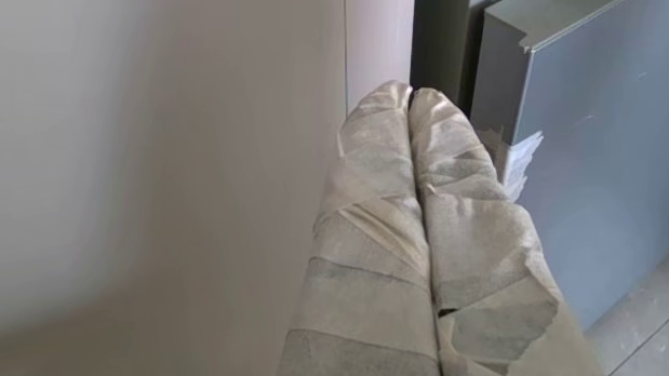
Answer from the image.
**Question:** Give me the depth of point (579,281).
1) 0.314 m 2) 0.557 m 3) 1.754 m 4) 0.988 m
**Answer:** 4

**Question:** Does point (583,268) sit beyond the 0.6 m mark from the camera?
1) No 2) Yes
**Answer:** 2

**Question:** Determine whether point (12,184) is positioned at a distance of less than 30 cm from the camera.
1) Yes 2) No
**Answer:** 2

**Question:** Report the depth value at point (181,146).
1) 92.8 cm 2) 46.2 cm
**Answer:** 2

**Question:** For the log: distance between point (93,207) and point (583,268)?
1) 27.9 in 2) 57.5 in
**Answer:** 1

